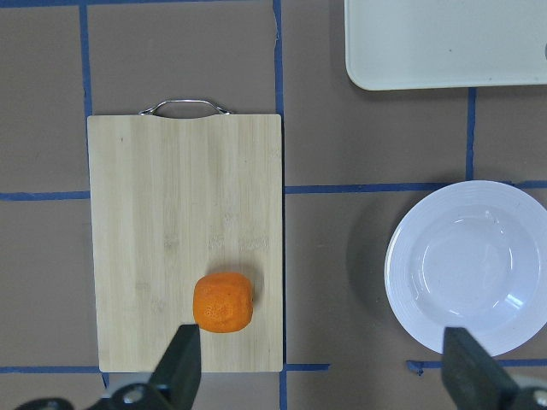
Can you tell how far point (x=413, y=240) is from the camera?
=> ~49.4 cm
Camera-to-orange range?
=> ~46.5 cm
i need the depth for the plate seen at (x=467, y=268)
=> ~52.0 cm
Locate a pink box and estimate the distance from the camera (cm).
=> There isn't a pink box in this view.
